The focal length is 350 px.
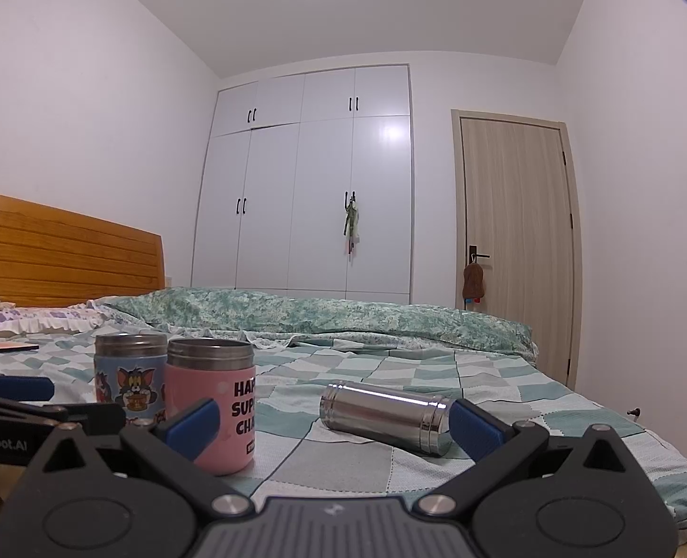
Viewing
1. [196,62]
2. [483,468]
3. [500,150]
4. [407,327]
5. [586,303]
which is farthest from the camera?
[196,62]

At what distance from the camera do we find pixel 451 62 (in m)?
2.445

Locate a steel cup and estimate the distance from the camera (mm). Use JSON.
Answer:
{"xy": [385, 418], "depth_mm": 350}

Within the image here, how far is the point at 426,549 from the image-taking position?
41 mm

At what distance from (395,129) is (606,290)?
1860mm

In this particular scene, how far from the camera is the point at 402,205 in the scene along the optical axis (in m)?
2.412

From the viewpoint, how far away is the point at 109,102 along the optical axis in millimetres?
1698

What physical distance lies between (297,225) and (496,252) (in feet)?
4.691

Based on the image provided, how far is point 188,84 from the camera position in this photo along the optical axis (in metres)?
2.484

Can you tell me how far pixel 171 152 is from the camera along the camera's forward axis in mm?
2393

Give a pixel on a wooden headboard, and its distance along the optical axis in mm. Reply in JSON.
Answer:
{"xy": [51, 256], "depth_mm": 1326}

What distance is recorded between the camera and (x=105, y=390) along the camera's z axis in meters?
0.256

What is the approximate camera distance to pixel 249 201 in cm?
268.5

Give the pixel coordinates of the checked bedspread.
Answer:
(382,370)

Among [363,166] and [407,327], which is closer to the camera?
[407,327]

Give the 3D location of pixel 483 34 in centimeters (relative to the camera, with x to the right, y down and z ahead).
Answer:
(112.9, -202.2, 218.1)

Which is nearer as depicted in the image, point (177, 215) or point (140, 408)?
point (140, 408)

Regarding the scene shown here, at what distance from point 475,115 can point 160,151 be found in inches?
93.66

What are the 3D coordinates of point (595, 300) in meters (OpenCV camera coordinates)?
(1.678, 0.095, 1.908)

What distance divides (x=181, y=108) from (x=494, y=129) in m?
2.466
